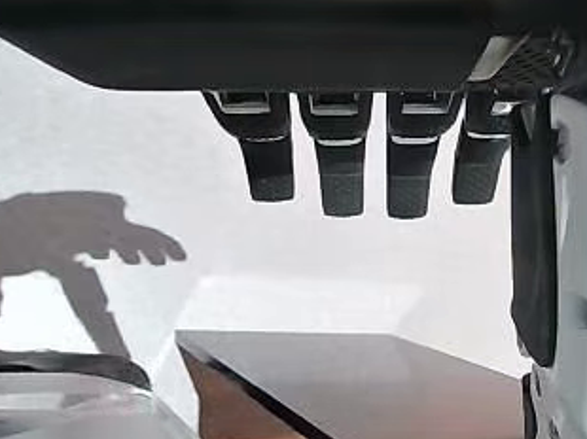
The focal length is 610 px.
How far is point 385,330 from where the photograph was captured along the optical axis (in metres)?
0.703

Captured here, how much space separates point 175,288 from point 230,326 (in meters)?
0.067

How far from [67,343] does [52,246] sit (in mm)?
86

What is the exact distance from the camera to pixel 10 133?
1.871ft

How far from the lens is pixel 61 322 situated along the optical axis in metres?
0.568

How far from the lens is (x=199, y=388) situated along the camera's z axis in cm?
56.1

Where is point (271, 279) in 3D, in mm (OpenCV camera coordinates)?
(-21, 64, 655)

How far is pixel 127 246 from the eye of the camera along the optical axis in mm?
598

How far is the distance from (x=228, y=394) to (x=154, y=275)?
18.8 cm

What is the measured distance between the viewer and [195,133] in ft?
2.093

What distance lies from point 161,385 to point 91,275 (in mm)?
121

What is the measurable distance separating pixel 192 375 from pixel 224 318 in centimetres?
7.1

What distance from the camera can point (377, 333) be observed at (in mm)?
698

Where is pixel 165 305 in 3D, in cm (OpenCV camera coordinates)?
(-11.9, 8.3, 60.6)

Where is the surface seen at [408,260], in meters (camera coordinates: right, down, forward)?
(0.141, 0.050, 0.729)

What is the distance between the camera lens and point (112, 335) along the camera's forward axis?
58.4 cm

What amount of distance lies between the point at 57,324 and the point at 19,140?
0.532ft

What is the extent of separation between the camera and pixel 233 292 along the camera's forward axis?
25.04 inches
